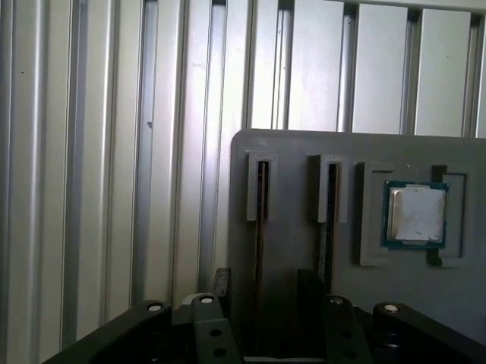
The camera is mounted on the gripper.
Tell me the distance from the camera to the grey holder tray at 296,151. A rough figure will do. Use a full sentence.
Answer:
The range from the camera to the grey holder tray at 296,151 is 17cm.
So how far away from us is the silver processor chip at 415,215 in this picture? A rough figure will do. Use a full sentence.
Answer:
In this image, the depth of the silver processor chip at 415,215 is roughly 16cm.
Given 25cm, is the ram at 262,197 nearer the camera than that?
Answer:
yep
Give me the depth of the point at 437,87. A rough figure will do. Use a full sentence.
Answer:
Judging by eye, the point at 437,87 is 18cm from the camera.
What's the as-the-crow-flies distance from the point at 122,273 to the ram at 262,197? A rough figure will do. Use a full sentence.
Answer:
The point at 122,273 and the ram at 262,197 are 10cm apart.
Tell me the distance from the camera to the point at 122,273. A rough figure will do. Use a full sentence.
Answer:
The distance from the camera to the point at 122,273 comes out to 18cm.
